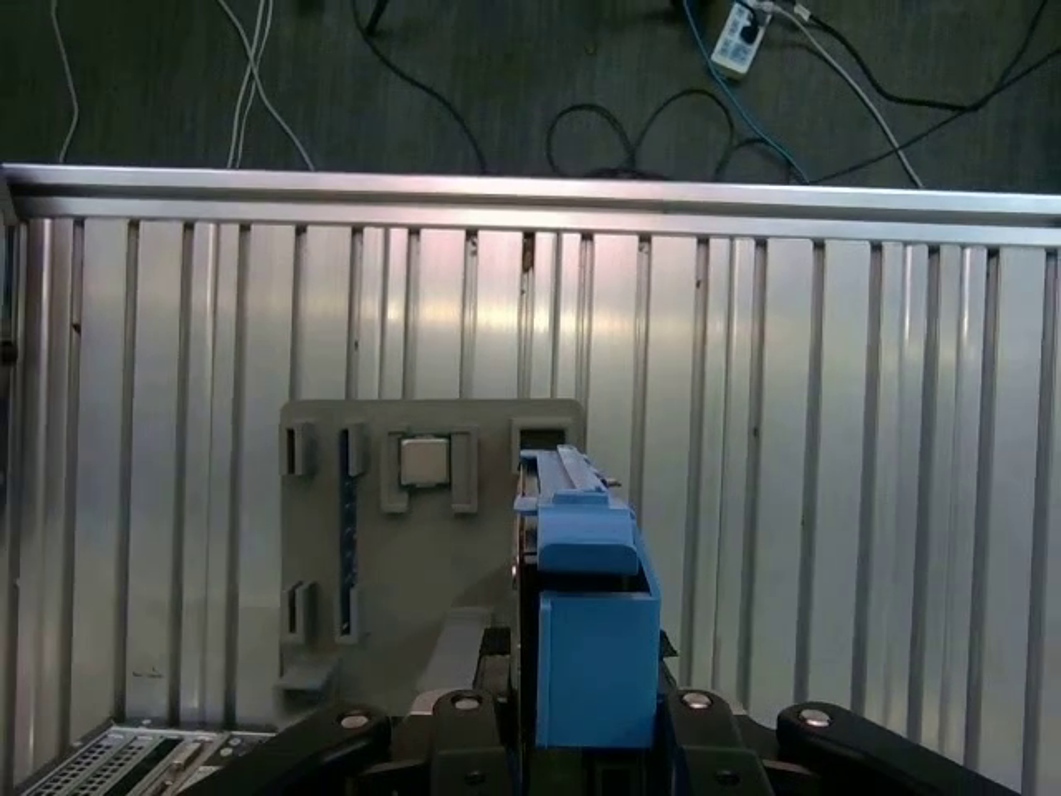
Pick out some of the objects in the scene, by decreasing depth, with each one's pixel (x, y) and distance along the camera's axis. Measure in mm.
- black cable: [629, 168]; 1299 mm
- white power strip: [733, 57]; 1274 mm
- gray metal electronic device: [397, 516]; 449 mm
- silver metal square block: [425, 461]; 439 mm
- gray metal electronic device: [133, 760]; 409 mm

